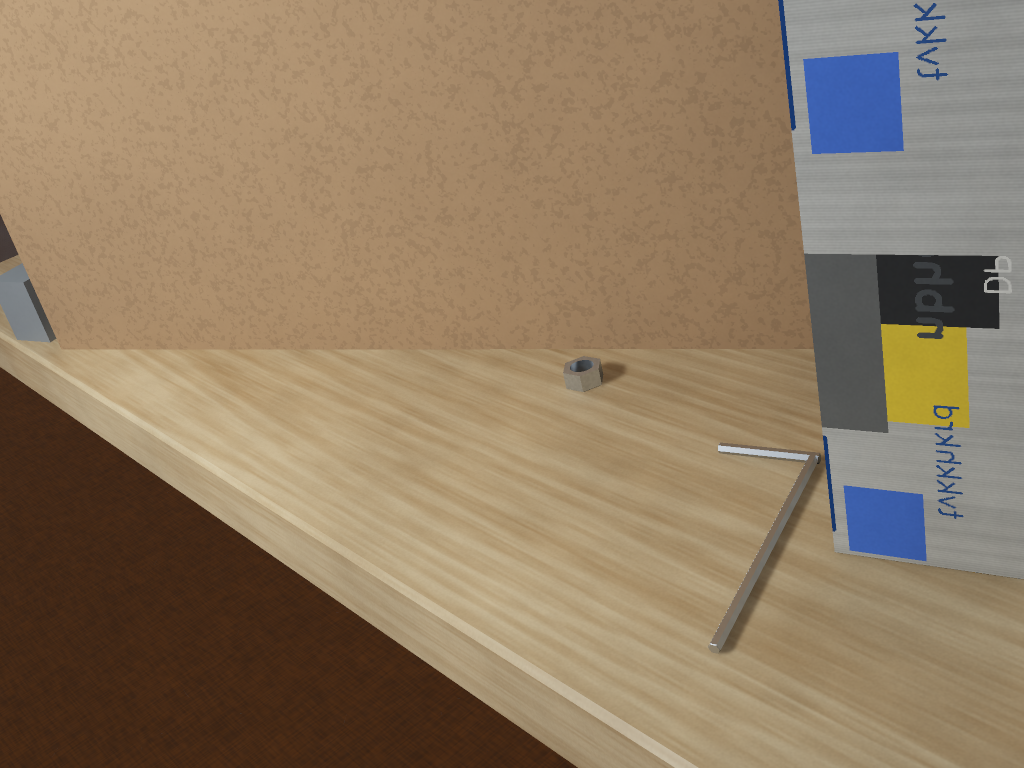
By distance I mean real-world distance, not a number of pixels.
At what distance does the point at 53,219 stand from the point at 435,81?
0.683ft

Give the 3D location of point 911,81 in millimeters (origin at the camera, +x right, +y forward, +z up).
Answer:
(81, 233, 61)

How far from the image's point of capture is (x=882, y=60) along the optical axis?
0.234 m

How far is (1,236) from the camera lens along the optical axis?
3070mm

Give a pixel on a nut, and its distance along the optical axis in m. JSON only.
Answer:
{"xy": [583, 374], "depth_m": 0.406}

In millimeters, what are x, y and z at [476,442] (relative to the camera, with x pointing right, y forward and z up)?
(-12, 395, -20)

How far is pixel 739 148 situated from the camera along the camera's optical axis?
37.4 cm

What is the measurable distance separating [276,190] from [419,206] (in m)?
0.063

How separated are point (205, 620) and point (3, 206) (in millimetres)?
1428

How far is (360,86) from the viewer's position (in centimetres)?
41.6

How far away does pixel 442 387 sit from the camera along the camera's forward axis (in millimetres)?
436

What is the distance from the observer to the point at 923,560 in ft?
0.960

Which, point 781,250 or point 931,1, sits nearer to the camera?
point 931,1

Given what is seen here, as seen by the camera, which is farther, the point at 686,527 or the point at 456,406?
the point at 456,406

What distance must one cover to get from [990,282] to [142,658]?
174.7 centimetres

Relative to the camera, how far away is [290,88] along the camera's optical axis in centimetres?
42.7

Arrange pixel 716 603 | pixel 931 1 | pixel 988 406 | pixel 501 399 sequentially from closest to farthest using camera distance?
1. pixel 931 1
2. pixel 988 406
3. pixel 716 603
4. pixel 501 399

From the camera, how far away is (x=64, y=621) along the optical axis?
1928 mm
